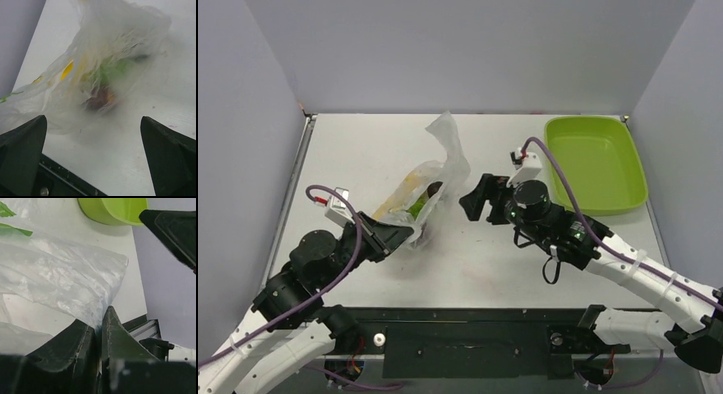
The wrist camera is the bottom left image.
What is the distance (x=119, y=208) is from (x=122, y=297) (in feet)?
0.91

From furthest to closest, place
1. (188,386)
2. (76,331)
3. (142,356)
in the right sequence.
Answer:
(76,331) → (142,356) → (188,386)

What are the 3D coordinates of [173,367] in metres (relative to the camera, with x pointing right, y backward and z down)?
(0.009, -0.032, 0.009)

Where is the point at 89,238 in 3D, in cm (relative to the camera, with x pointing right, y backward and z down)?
(-2.0, -64.5, -14.3)

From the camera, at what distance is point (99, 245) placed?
67.9cm

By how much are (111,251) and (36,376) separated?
69.8cm

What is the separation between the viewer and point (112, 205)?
759 millimetres

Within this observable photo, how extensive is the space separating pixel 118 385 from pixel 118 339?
6.2cm

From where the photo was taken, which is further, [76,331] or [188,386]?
[76,331]

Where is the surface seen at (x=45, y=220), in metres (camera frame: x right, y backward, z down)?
(-0.106, -0.531, -0.152)

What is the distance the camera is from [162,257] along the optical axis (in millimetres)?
850

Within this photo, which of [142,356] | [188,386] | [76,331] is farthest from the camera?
[76,331]

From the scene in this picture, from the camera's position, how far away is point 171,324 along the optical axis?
2.849 ft

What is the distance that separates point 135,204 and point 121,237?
0.12 meters

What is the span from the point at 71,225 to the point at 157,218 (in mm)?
401

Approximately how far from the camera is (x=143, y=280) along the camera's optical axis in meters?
0.90

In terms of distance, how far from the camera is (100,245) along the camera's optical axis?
686 mm

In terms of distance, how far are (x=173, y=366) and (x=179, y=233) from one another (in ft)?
0.69

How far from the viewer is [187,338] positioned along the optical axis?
33.24 inches

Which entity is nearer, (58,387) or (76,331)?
(58,387)

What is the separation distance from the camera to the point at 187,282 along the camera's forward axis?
817mm

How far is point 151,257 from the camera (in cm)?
87.2
